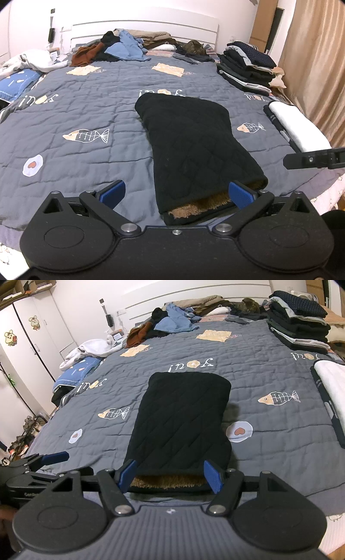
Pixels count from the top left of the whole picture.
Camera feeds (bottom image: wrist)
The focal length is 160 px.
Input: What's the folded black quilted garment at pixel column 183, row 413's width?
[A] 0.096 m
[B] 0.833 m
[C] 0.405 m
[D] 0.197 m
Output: [D] 0.197 m
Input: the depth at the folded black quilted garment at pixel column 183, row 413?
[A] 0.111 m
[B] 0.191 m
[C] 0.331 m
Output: [C] 0.331 m
